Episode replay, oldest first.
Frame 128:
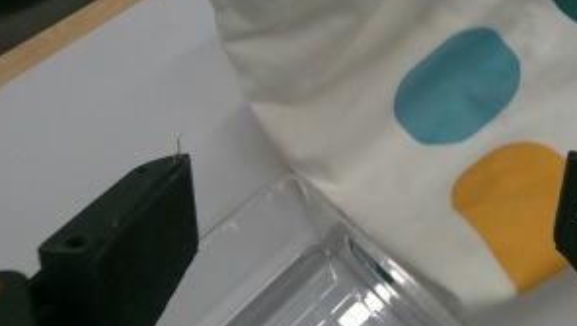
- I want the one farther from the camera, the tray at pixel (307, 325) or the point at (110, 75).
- The point at (110, 75).
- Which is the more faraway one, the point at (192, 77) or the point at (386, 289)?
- The point at (192, 77).
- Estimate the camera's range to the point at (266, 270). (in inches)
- 9.7 inches.
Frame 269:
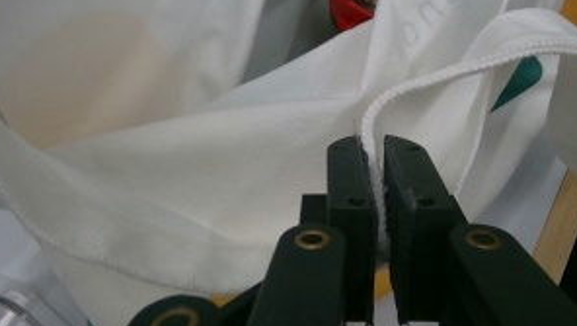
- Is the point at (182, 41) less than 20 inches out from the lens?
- Yep.
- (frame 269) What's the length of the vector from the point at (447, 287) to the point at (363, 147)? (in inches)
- 1.6 inches.
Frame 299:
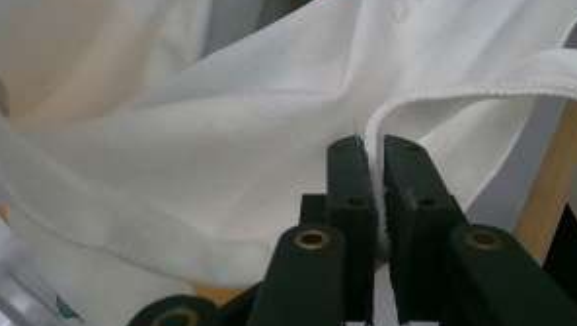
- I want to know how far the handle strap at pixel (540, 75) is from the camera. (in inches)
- 3.6 inches.
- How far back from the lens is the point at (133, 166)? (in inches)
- 5.7 inches.
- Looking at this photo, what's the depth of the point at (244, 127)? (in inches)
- 5.2 inches.
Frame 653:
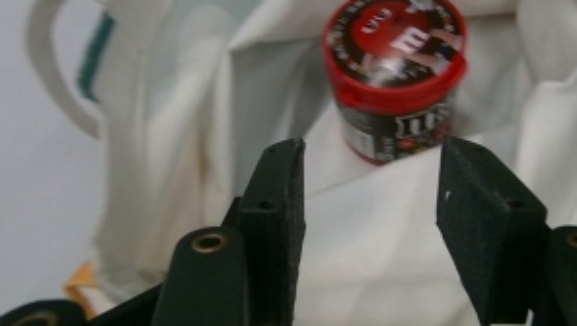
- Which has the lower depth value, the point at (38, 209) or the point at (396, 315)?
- The point at (396, 315).
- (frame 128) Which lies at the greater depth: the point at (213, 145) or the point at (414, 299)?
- The point at (213, 145).
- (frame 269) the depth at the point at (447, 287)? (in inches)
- 2.9 inches.
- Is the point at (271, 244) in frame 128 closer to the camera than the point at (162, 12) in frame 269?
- Nope.
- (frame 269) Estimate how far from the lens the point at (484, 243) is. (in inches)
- 2.7 inches.
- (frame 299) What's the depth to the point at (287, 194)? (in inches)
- 5.6 inches.
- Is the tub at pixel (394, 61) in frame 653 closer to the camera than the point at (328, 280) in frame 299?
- Nope.
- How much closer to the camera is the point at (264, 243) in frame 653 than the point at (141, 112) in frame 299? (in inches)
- 2.8 inches.
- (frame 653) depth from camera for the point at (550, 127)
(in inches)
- 6.4 inches.
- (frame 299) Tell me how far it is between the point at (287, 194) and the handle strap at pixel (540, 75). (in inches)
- 3.2 inches.
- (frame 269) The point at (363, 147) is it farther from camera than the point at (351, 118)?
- Nope.
